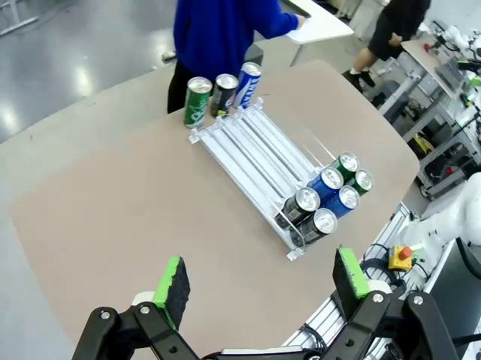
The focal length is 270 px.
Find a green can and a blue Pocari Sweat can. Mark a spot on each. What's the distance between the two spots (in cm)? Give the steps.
Green can: pixel (199, 86), depth ≈ 56.8 cm
Blue Pocari Sweat can: pixel (328, 183), depth ≈ 53.2 cm
Gap across the image ≈ 34.1 cm
Depth gap = 56.8 − 53.2 = 3.6 cm
Distance = √(gap across the image² + depth gap²) = √(34.1² + 3.6²) = 34.3 cm
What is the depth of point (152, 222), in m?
0.54
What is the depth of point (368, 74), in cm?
231.4
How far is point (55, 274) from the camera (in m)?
0.43
